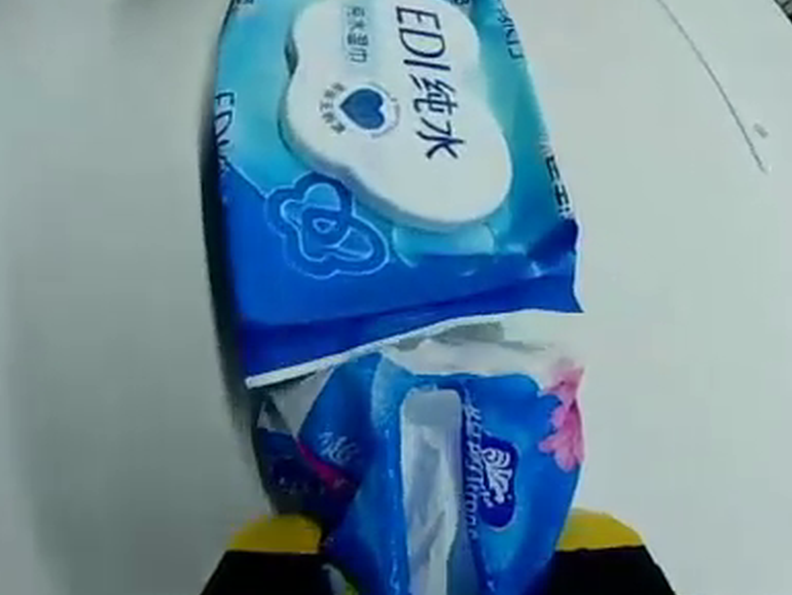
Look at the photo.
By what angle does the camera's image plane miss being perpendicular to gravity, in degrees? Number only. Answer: 18
